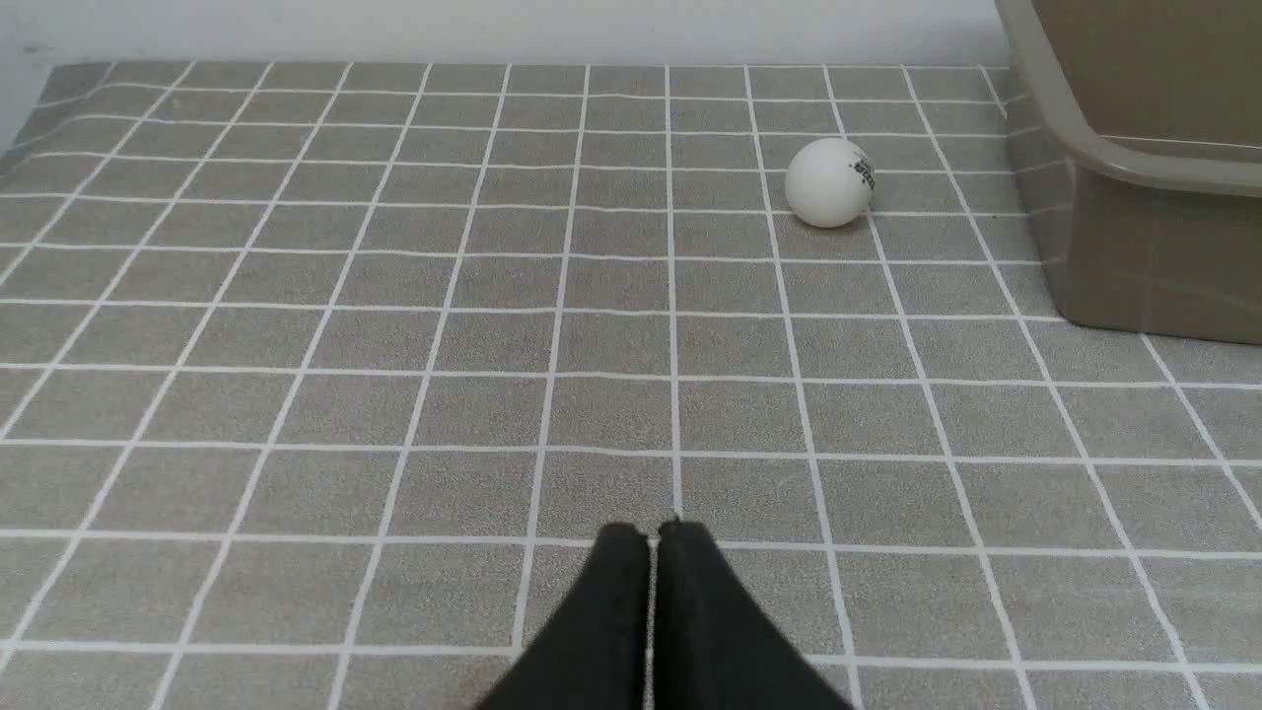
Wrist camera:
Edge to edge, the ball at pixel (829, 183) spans 4.1cm.
